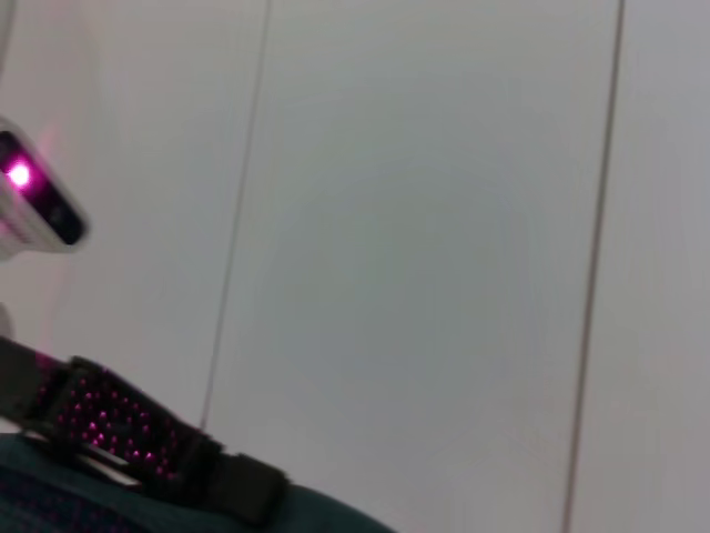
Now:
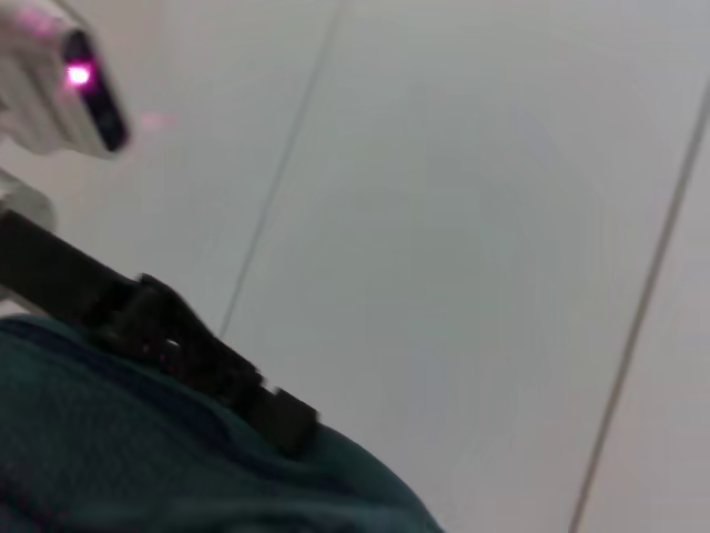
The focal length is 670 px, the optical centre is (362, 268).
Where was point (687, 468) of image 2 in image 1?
[676, 447]
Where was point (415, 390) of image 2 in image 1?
[409, 416]
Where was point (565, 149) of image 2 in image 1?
[506, 157]
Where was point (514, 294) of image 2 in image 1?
[484, 306]
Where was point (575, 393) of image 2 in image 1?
[558, 392]
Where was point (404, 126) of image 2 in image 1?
[355, 161]
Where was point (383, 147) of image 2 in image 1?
[339, 185]
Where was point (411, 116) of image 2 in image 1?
[359, 150]
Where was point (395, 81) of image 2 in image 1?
[339, 120]
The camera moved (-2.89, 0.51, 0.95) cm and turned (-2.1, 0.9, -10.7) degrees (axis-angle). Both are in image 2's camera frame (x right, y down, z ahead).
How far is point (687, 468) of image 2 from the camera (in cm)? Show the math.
Same point in image 1: (676, 447)
Lens distortion: small
Without the rotation = (676, 447) rotated by (2.1, -0.9, 10.7) degrees = (624, 473)
Disparity in x = 624 - 687 = -63 px
Pixels from centre = 624 - 362 = 262 px
Depth = (focal length × move right - pixels from centre × move ahead) / disparity = (670 × (-2.89) - 262 × 0.95) / (-63) = (-1936.3 - 248.9) / (-63) = -2185.2 / (-63) = 34.7 cm
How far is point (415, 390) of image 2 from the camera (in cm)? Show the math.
Same point in image 1: (409, 416)
Lens distortion: small
Without the rotation = (409, 416) rotated by (2.1, -0.9, 10.7) degrees = (372, 396)
Disparity in x = 372 - 415 = -43 px
Pixels from centre = 372 - 362 = 10 px
Depth = (focal length × move right - pixels from centre × move ahead) / disparity = (670 × (-2.89) - 10 × 0.95) / (-43) = (-1936.3 - 9.5) / (-43) = -1945.8 / (-43) = 45.3 cm
